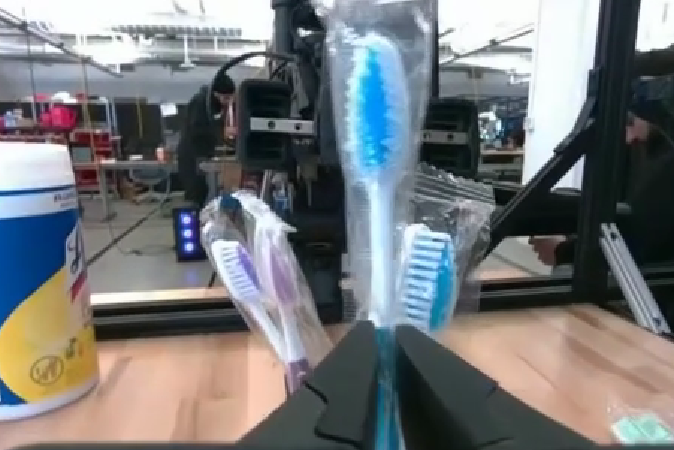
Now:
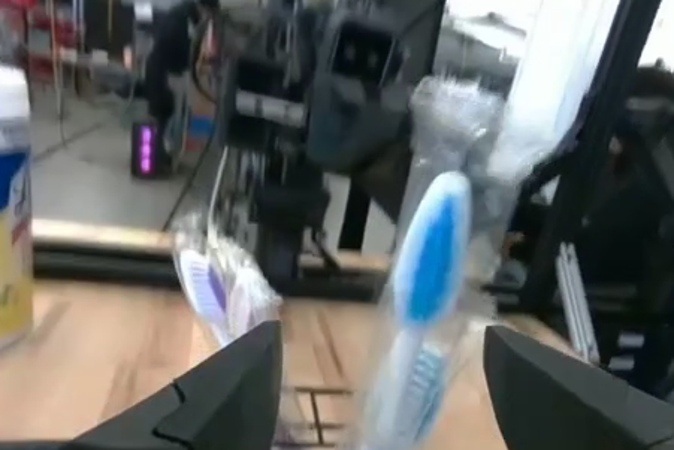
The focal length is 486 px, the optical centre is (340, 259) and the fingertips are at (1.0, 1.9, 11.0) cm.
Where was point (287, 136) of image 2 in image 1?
[305, 158]
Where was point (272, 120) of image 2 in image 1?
[285, 132]
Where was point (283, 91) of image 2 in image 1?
[293, 115]
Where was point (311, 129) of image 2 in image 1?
[322, 137]
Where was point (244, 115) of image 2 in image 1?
[257, 131]
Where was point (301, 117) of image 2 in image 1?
[312, 129]
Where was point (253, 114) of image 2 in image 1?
[266, 129]
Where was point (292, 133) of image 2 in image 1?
[307, 151]
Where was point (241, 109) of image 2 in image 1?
[257, 130]
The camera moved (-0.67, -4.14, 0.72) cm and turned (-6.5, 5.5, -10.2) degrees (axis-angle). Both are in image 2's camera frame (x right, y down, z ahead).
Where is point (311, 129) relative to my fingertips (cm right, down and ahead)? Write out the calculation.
In image 1: (322, 137)
Lens distortion: small
With the camera's turn undone = (322, 137) rotated by (6.5, -5.5, 10.2) degrees = (302, 70)
Parallax in y = 70 - 129 = -59 px
Pixels from centre = 70 - 259 = -189 px
Depth = (focal length · move down - pixels from centre · move ahead) / parallax = (486 · (-4.14) - (-189) · 0.72) / (-59) = (-2012.04 - (-136.08)) / (-59) = -1875.96 / (-59) = 31.8 cm
Right of the camera = (x - centre x) · depth / focal length = (311 - 340) · 31.8 / 486 = -1.9 cm
Down from the camera = (y - centre y) · depth / focal length = (129 - 259) · 31.8 / 486 = -8.5 cm
From the fingertips = (right, down, depth) - fingertips = (-1.9, -8.5, 31.8) - (1.0, 1.9, 11.0) = (-2.9, -10.4, 20.8) cm
Would the fingertips close on that exact spot? no
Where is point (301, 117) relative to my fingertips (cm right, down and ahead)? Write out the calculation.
In image 1: (312, 129)
Lens distortion: small
With the camera's turn undone = (312, 129) rotated by (6.5, -5.5, 10.2) degrees = (293, 59)
Parallax in y = 59 - 117 = -58 px
Pixels from centre = 59 - 259 = -200 px
Depth = (focal length · move down - pixels from centre · move ahead) / parallax = (486 · (-4.14) - (-200) · 0.72) / (-58) = (-2012.04 - (-144)) / (-58) = -1868.04 / (-58) = 32.2 cm
Right of the camera = (x - centre x) · depth / focal length = (301 - 340) · 32.2 / 486 = -2.6 cm
Down from the camera = (y - centre y) · depth / focal length = (117 - 259) · 32.2 / 486 = -9.4 cm
From the fingertips = (right, down, depth) - fingertips = (-2.6, -9.4, 32.2) - (1.0, 1.9, 11.0) = (-3.6, -11.3, 21.2) cm
Would the fingertips close on that exact spot? no
